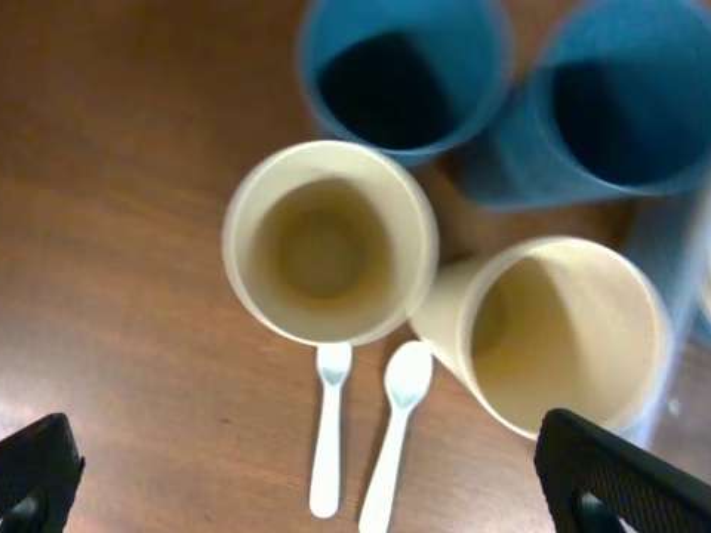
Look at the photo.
how far is the hand from the spoon @ (408, 376) at the finger tips
(1) 29 cm
(2) 47 cm
1
